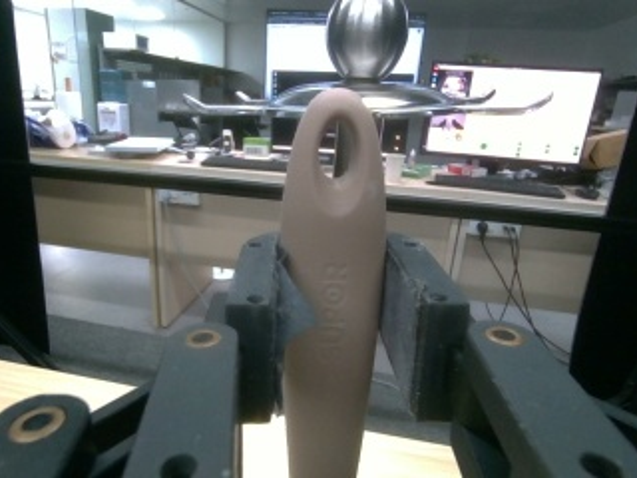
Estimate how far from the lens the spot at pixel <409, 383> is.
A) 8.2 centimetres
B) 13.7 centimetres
A

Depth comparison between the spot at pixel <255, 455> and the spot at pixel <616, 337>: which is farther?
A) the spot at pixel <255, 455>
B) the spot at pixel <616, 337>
B

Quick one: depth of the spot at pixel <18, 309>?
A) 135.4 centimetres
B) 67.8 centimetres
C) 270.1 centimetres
A

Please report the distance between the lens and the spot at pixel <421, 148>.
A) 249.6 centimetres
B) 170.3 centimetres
B

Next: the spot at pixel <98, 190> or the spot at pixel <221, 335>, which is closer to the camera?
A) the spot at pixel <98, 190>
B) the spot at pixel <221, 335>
B

